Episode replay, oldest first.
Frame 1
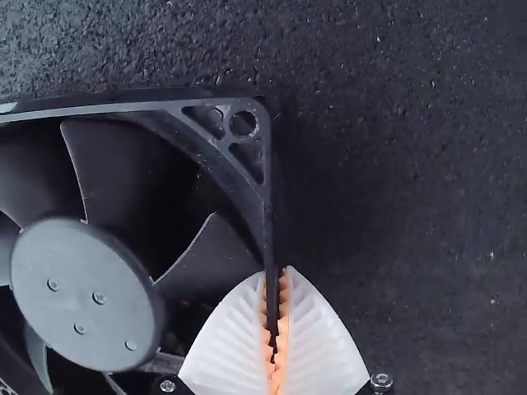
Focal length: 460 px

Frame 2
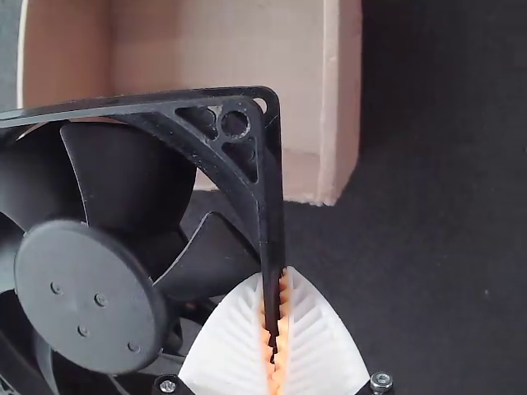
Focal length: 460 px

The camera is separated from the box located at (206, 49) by 26 cm.
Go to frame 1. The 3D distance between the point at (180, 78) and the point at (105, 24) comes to 3 cm.
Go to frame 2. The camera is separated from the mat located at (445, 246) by 25 cm.
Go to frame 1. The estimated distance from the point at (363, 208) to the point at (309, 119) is 3 cm.
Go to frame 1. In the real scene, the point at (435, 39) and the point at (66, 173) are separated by 10 cm, point to point.
